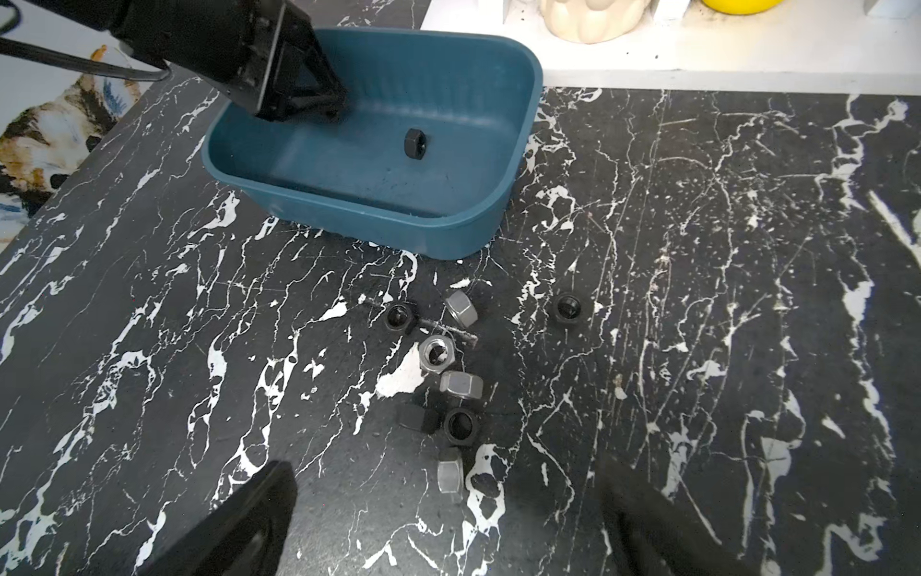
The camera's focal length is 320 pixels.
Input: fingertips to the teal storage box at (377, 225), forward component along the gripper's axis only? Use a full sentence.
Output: Only counting the approach direction, the teal storage box at (377, 225) is forward of the fingertip plane by 14.4 cm.
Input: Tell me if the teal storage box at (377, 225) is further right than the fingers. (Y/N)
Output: N
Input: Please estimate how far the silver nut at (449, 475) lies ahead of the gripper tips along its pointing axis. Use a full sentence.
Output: The forward offset of the silver nut at (449, 475) from the gripper's fingertips along the tool axis is 5.3 cm.
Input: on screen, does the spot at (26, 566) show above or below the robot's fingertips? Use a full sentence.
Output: In the picture, the spot at (26, 566) is below the robot's fingertips.
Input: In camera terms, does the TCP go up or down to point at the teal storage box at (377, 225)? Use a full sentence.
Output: In the camera picture, the vertical way to aim at the teal storage box at (377, 225) is up.
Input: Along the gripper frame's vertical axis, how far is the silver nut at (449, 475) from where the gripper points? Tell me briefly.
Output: Move 7.4 cm down.
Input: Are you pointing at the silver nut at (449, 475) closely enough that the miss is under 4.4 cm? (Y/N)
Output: N
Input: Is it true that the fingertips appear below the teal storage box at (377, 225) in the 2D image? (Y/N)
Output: Y.
